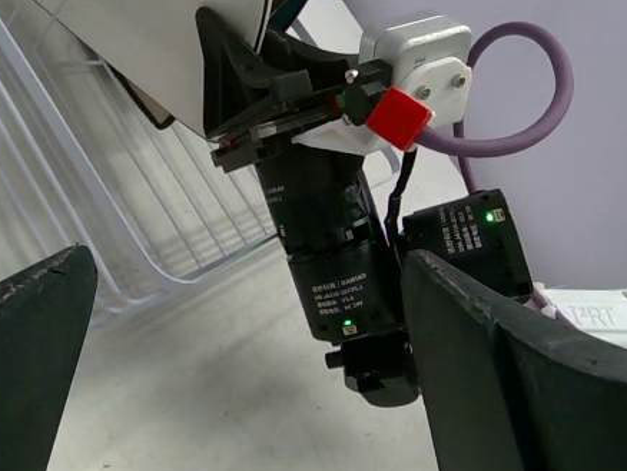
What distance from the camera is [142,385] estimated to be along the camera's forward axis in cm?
35.7

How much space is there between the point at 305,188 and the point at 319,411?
9.31 inches

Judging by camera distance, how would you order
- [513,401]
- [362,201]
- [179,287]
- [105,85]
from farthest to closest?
1. [105,85]
2. [362,201]
3. [179,287]
4. [513,401]

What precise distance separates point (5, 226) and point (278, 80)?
0.20m

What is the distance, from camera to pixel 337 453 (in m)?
0.45

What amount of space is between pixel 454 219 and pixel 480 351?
0.20m

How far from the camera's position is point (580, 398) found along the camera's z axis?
6.8 centimetres

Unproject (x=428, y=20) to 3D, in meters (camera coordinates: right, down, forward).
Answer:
(0.047, -0.088, 0.229)

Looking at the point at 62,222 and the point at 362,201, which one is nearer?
the point at 362,201

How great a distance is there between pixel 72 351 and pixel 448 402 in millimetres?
87

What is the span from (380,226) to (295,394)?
0.645 feet

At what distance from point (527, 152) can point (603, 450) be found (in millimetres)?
938

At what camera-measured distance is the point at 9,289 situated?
10.6 cm

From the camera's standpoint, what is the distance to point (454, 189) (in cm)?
88.5

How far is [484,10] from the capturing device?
2.956ft

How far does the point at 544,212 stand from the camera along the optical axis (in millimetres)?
948

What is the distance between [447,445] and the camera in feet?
0.39

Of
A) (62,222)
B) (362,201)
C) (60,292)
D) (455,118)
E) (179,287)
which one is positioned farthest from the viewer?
(62,222)

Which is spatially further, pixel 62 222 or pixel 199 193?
pixel 199 193

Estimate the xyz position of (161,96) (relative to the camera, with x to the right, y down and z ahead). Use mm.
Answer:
(-108, -99, 387)

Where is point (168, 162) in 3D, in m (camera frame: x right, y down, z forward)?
(-0.122, -0.061, 0.460)

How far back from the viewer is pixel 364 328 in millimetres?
302

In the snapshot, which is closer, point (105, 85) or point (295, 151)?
point (295, 151)
